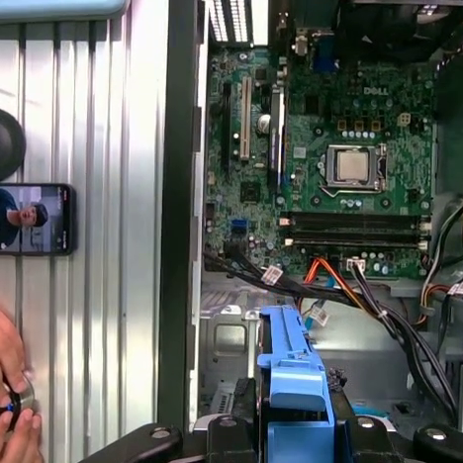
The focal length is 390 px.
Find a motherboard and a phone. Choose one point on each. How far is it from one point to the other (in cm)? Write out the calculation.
Motherboard: pixel (319, 168), depth ≈ 42.1 cm
Phone: pixel (4, 218), depth ≈ 42.8 cm
Gap across the image ≈ 35.0 cm
Depth gap = 42.8 - 42.1 = 0.7 cm
Distance = √(gap across the image² + depth gap²) = √(35.0² + 0.7²) = 35.0 cm
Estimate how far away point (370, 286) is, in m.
0.43
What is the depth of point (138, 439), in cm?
10.2
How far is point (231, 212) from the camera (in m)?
0.42
